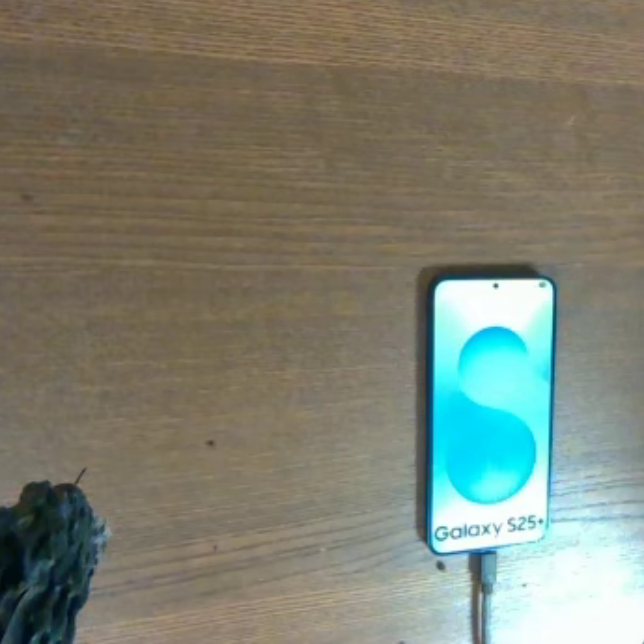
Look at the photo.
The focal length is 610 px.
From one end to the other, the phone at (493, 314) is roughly 156 mm.
